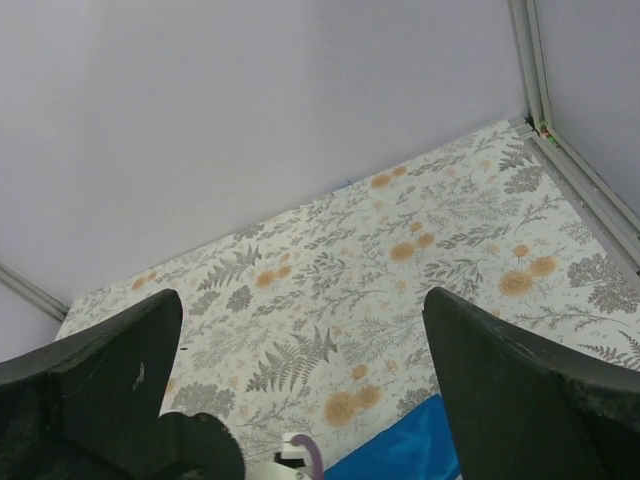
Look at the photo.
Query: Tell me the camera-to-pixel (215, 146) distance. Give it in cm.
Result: Approx. 82.2 cm.
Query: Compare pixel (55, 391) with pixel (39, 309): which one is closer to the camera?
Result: Pixel (55, 391).
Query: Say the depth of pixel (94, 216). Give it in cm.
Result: Approx. 91.6 cm.
